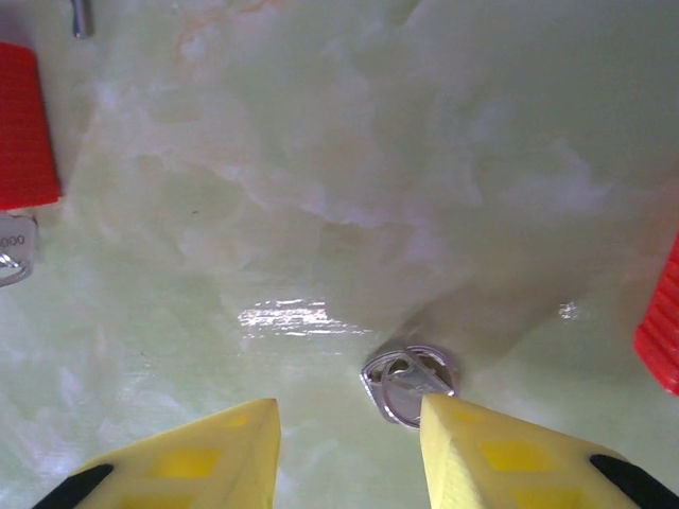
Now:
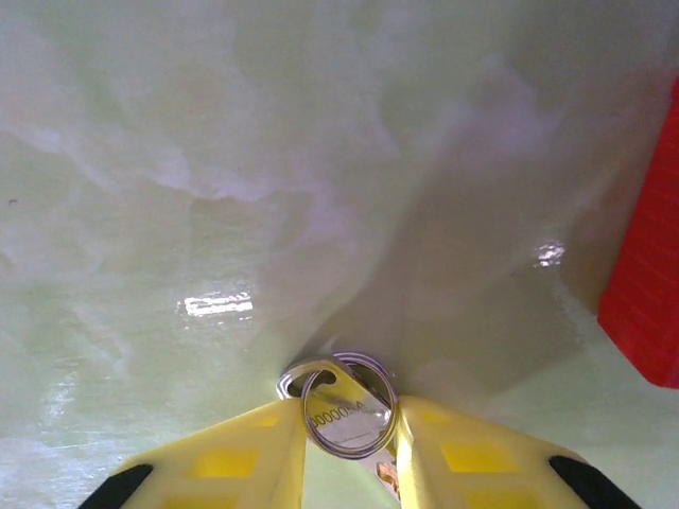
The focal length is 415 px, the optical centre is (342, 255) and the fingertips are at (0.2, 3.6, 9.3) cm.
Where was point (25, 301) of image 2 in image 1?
[187, 286]
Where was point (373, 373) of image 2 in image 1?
[443, 368]
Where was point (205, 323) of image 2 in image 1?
[316, 316]
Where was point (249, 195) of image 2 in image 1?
[367, 224]
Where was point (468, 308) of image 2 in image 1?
[525, 325]
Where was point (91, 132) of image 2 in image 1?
[261, 169]
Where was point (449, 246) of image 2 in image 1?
[514, 275]
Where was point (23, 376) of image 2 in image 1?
[173, 343]
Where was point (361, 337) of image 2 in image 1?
[436, 339]
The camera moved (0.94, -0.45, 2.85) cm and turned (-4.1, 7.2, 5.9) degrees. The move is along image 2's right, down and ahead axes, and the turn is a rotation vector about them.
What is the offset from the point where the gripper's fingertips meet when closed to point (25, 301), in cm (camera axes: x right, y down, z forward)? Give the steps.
Same point in image 1: (187, 286)
Lens distortion: small
Without the rotation = (187, 286) rotated by (4.1, -7.2, -5.9) degrees = (128, 277)
Shift in x = 128 - 25 = 103 px
Pixels from centre = 128 - 342 = -214 px
Depth = (focal length × move right - pixels from centre × move ahead) / shift = (415 × 0.94 - (-214) × 2.85) / 103 = (390.1 - (-609.9)) / 103 = 1000 / 103 = 9.7 cm
Right of the camera = (x - centre x) × depth / focal length = (25 - 342) × 9.7 / 415 = -7.4 cm
Down from the camera = (y - centre y) × depth / focal length = (301 - 255) × 9.7 / 415 = 1.1 cm
Offset = (right, down, depth) - fingertips = (-7.4, 1.1, 9.7) - (0.2, 3.6, 9.3) = (-7.6, -2.5, 0.4) cm
Is that point where the fingertips would close? no
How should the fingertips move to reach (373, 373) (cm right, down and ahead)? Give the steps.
Same point in image 1: (443, 368)
Lens distortion: small
Without the rotation = (443, 368) rotated by (4.1, -7.2, -5.9) degrees = (397, 327)
Shift in y = 327 - 373 = -46 px
Pixels from centre = 327 - 255 = 72 px
Depth = (focal length × move down - pixels from centre × move ahead) / shift = (415 × (-0.45) - 72 × 2.85) / (-46) = (-186.75 - 205.2) / (-46) = -391.95 / (-46) = 8.5 cm
Right of the camera = (x - centre x) × depth / focal length = (373 - 342) × 8.5 / 415 = 0.6 cm
Down from the camera = (y - centre y) × depth / focal length = (373 - 255) × 8.5 / 415 = 2.4 cm
Offset = (right, down, depth) - fingertips = (0.6, 2.4, 8.5) - (0.2, 3.6, 9.3) = (0.4, -1.2, -0.8) cm
Is that point where the fingertips would close? maybe
